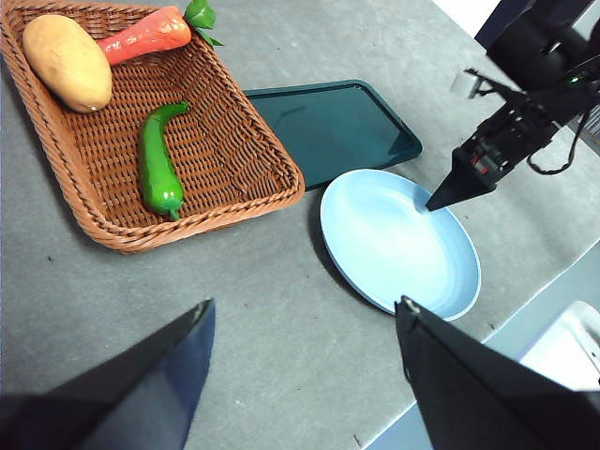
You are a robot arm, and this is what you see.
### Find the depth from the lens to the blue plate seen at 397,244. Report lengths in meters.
0.487 m

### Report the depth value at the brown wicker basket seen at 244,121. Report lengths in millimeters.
427 mm

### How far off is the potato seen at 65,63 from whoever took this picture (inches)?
14.0 in

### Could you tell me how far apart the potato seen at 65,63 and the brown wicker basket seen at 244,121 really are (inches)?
6.2 in

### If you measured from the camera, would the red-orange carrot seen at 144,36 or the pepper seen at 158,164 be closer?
The pepper

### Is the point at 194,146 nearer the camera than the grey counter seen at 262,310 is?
No

